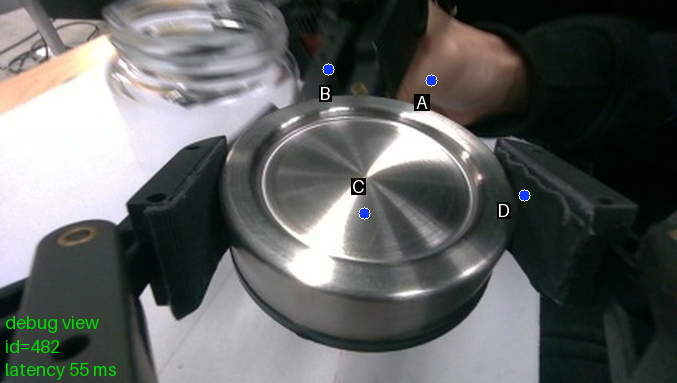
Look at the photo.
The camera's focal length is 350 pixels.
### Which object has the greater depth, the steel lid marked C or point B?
Point B.

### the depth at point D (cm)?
9.1 centimeters.

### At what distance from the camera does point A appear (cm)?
18.3 centimeters.

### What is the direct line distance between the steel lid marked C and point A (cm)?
12.3 centimeters.

